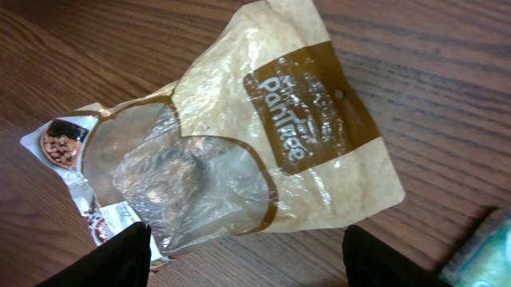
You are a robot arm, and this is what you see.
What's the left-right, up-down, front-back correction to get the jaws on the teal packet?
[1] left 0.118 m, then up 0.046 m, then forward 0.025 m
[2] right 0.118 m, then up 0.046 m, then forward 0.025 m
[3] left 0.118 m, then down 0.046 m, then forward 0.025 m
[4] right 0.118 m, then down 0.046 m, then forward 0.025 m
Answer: 4
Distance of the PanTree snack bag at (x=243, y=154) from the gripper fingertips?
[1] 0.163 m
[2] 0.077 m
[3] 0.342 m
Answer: 2
